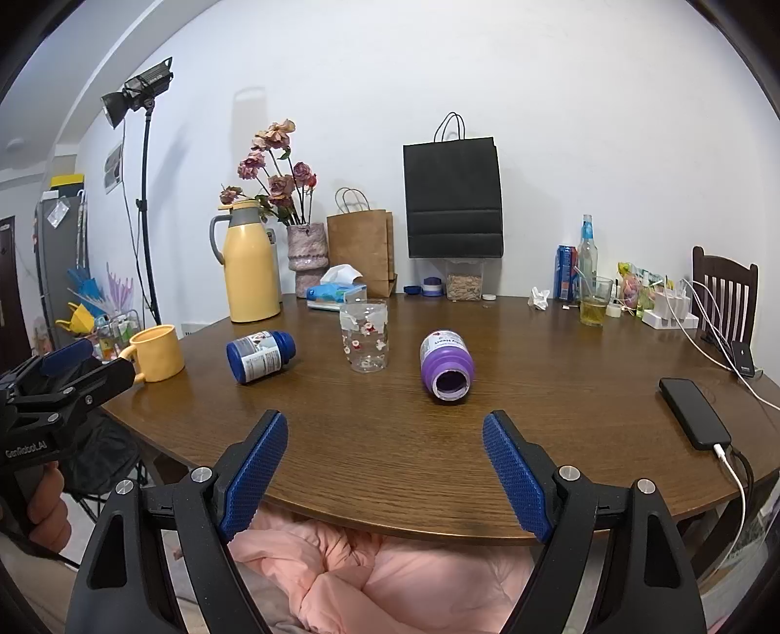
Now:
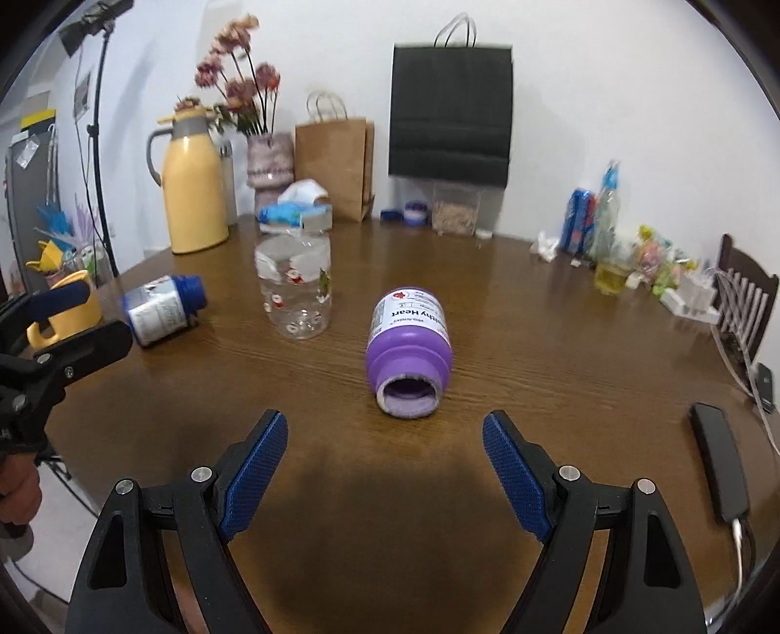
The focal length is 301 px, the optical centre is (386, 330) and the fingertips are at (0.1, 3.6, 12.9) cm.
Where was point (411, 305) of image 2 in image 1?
[445, 337]
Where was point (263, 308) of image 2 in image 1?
[342, 352]
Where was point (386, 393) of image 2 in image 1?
[437, 384]
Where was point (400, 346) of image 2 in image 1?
[443, 356]
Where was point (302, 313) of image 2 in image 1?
[367, 357]
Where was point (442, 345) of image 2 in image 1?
[469, 357]
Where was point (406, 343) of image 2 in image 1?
[447, 354]
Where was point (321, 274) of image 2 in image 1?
[384, 326]
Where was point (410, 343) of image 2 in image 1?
[449, 354]
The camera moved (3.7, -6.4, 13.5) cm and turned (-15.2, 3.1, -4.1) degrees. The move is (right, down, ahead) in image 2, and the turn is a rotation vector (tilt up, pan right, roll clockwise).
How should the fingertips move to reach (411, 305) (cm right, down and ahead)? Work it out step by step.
Match in image 1: (445, 337)
Lens distortion: small
Without the rotation = (445, 337) rotated by (15.2, -3.1, 4.1) degrees = (432, 260)
Parallax in y = 260 - 305 = -45 px
Pixels from centre = 260 - 330 = -70 px
Depth = (focal length * move down - pixels from centre * move ahead) / parallax = (301 * (-6.4) - (-70) * 13.5) / (-45) = (-1926.4 - (-945)) / (-45) = -981.4 / (-45) = 21.8 cm
Right of the camera = (x - centre x) * depth / focal length = (411 - 386) * 21.8 / 301 = 1.8 cm
Down from the camera = (y - centre y) * depth / focal length = (305 - 330) * 21.8 / 301 = -1.8 cm
From the fingertips = (right, down, depth) - fingertips = (1.8, -1.8, 21.8) - (0.1, 3.6, 12.9) = (1.7, -5.4, 8.9) cm
Between the fingers? no
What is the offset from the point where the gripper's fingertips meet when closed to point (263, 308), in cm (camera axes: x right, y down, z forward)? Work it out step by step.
Match in image 1: (342, 352)
Lens distortion: too large to triangulate
Depth by eye: about 33.4 cm
Right of the camera: about -14.4 cm
Down from the camera: about -2.6 cm
From the fingertips = (right, down, depth) - fingertips = (-14.4, -2.6, 33.4) - (0.1, 3.6, 12.9) = (-14.5, -6.2, 20.5) cm
Between the fingers? no
